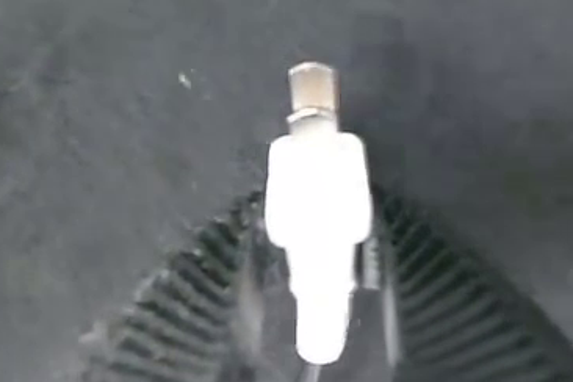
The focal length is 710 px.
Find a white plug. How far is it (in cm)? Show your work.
Position in the image: (318, 198)
Opposite edges: (265, 213), (371, 213)
Span in the image = 371 - 265 = 106 px
True span ~ 1.7 cm
Depth = focal length * true span / span in the image = 710 * 1.7 / 106 = 11.4 cm
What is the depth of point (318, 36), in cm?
12.1
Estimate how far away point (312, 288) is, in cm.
12.0
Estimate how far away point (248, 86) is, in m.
0.126
